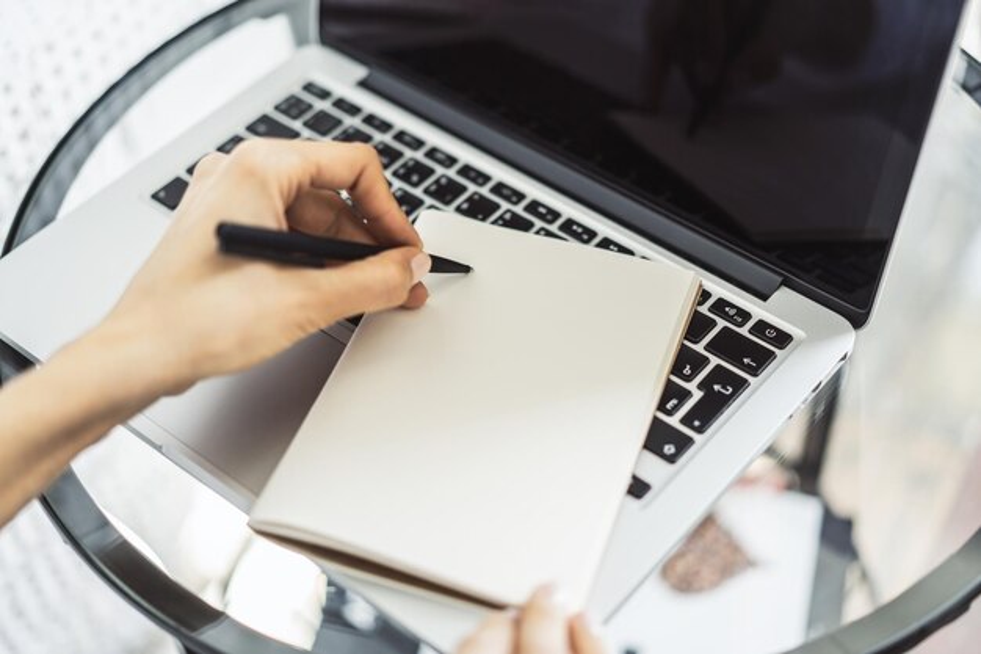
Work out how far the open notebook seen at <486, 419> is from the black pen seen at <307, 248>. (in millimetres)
103
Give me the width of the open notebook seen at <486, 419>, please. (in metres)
0.130
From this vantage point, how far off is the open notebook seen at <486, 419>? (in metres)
0.653
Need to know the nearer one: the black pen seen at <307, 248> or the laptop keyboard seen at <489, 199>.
black pen
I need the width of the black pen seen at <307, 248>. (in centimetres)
1.1
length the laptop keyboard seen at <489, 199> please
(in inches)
10.3
